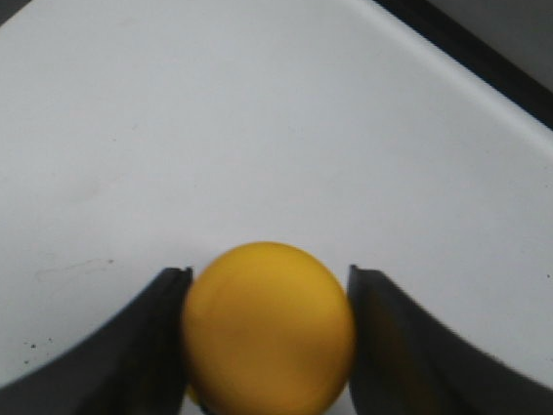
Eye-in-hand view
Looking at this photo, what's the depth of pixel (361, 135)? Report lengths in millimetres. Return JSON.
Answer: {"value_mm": 212}
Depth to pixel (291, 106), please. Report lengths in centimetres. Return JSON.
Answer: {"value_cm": 20.7}
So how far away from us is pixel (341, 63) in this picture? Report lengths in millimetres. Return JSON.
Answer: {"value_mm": 220}
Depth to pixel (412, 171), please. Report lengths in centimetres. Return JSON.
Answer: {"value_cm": 21.3}
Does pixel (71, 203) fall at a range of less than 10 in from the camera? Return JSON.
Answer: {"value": true}
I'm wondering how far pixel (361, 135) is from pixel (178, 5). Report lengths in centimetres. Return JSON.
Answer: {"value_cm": 9.8}
